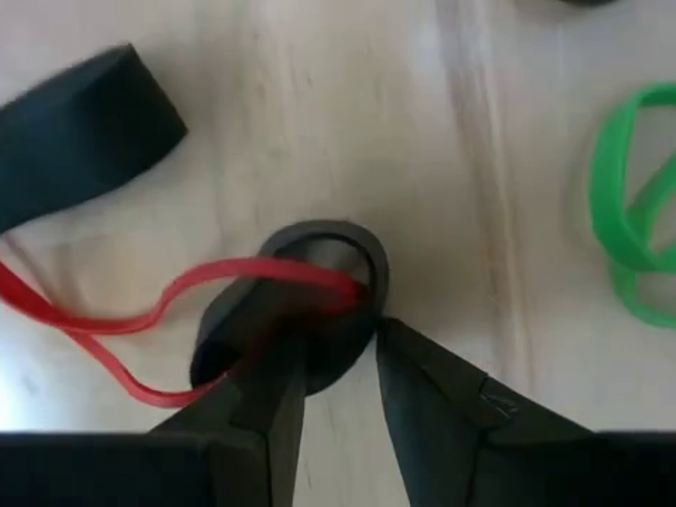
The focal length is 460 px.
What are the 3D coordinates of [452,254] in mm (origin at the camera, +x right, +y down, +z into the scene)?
(25, 0, 103)

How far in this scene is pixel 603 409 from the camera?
115 millimetres

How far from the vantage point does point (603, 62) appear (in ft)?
0.300

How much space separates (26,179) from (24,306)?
0.123ft

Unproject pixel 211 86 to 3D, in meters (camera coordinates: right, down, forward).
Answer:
(-0.026, -0.034, 0.091)

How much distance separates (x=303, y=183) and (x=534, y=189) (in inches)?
1.91

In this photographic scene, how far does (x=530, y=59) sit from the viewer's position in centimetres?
9.1

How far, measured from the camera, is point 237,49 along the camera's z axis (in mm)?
89

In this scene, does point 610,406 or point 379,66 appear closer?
point 379,66

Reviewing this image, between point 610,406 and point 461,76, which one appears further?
point 610,406

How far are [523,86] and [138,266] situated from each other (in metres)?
0.091

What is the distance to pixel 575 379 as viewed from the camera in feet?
0.371

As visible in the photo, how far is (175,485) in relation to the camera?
3.4cm

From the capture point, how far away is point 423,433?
0.078 m

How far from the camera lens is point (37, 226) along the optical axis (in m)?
0.100

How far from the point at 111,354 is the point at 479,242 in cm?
9.2

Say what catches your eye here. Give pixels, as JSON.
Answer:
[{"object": "small black rubber band", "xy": [333, 242]}, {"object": "red band", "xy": [86, 323]}]
